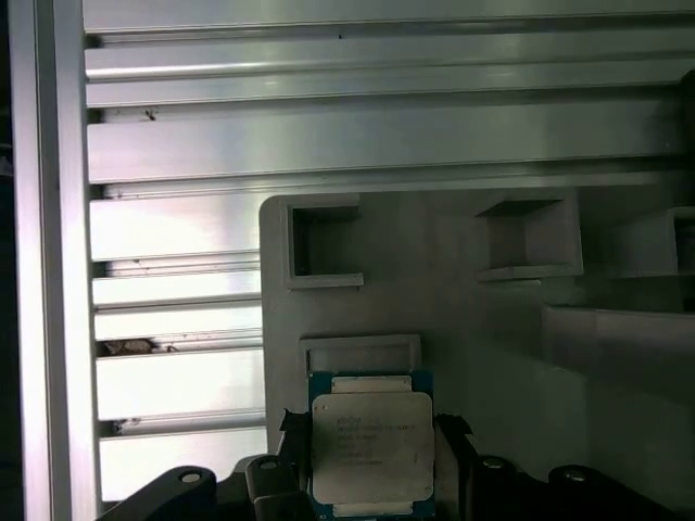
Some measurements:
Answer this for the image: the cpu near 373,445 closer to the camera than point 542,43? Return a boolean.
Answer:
True
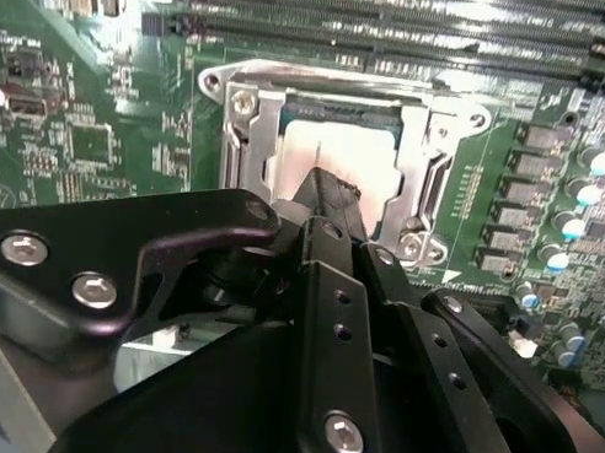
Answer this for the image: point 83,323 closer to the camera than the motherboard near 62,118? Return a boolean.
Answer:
True
